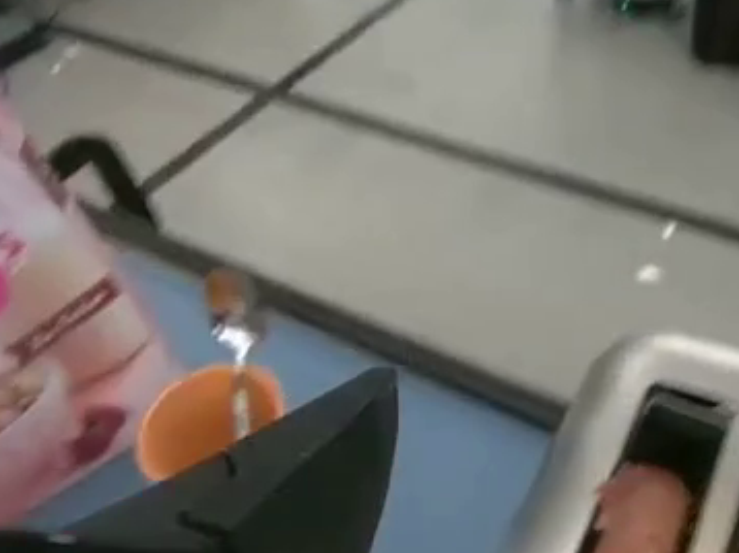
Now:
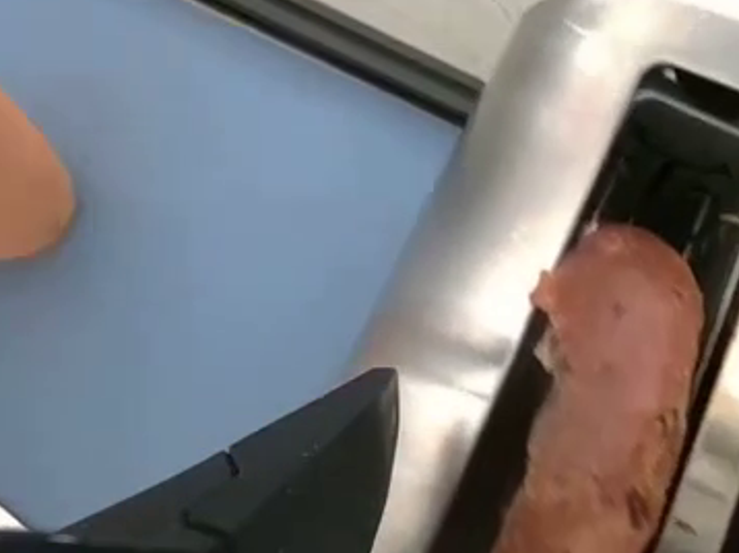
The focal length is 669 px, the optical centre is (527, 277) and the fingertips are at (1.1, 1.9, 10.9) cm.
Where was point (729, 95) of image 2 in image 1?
[695, 399]
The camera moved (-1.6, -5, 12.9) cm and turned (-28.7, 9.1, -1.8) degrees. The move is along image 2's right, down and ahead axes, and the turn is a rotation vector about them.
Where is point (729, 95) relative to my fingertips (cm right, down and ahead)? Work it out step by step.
In image 1: (695, 399)
Lens distortion: small
With the camera's turn undone = (695, 399) rotated by (28.7, -9.1, 1.8) degrees = (589, 59)
Shift in x = 589 - 729 = -140 px
Pixels from centre = 589 - 527 = 62 px
Depth = (focal length * move right - pixels from centre * move ahead) / shift = (669 * (-1.6) - 62 * 12.9) / (-140) = (-1070.4 - 799.8) / (-140) = -1870.2 / (-140) = 13.4 cm
Right of the camera = (x - centre x) * depth / focal length = (729 - 527) * 13.4 / 669 = 4.0 cm
Down from the camera = (y - centre y) * depth / focal length = (95 - 277) * 13.4 / 669 = -3.6 cm
From the fingertips = (right, down, depth) - fingertips = (4.0, -3.6, 13.4) - (1.1, 1.9, 10.9) = (2.9, -5.5, 2.5) cm
Between the fingers? no
